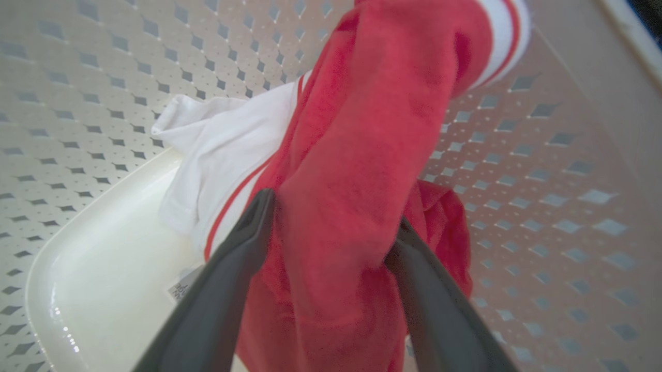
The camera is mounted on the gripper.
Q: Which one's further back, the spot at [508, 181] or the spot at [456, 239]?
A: The spot at [456, 239]
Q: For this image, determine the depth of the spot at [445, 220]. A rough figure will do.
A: 0.14 meters
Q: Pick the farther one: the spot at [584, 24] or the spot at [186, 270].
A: The spot at [186, 270]
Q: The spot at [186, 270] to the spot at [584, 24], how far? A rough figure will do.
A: 0.23 meters
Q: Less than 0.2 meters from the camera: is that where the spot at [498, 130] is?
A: Yes
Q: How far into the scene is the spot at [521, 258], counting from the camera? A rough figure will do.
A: 0.12 meters
